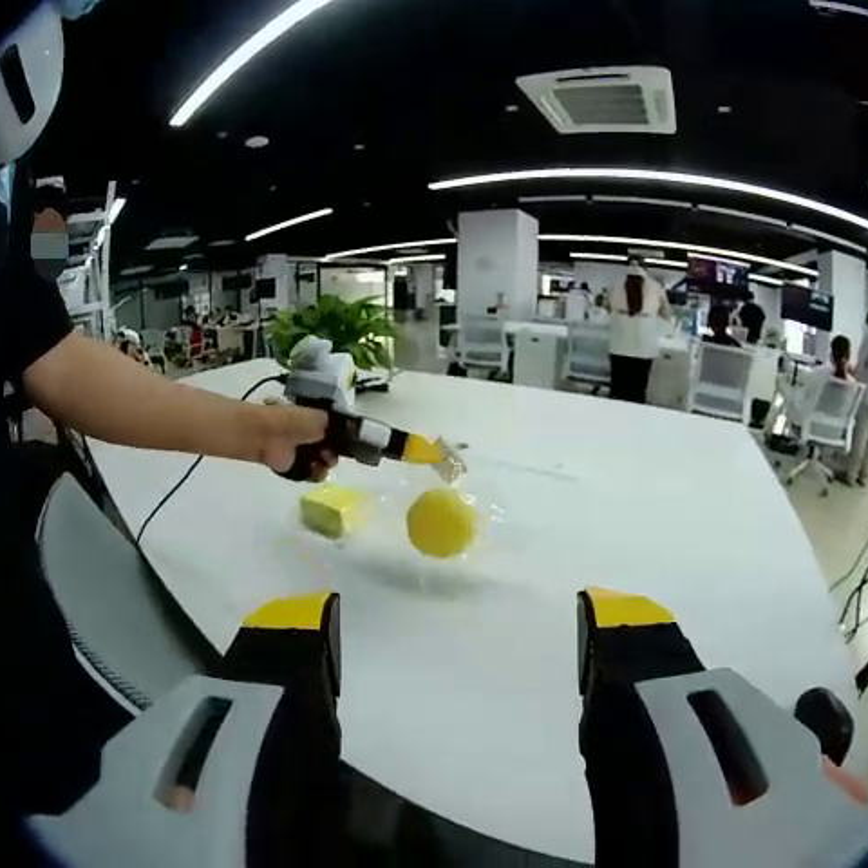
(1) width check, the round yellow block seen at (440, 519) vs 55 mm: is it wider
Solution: yes
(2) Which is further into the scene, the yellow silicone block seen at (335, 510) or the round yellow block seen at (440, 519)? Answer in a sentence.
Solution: The farther one is the yellow silicone block.
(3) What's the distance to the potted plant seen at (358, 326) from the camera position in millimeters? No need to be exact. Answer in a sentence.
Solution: It's 959 mm away.
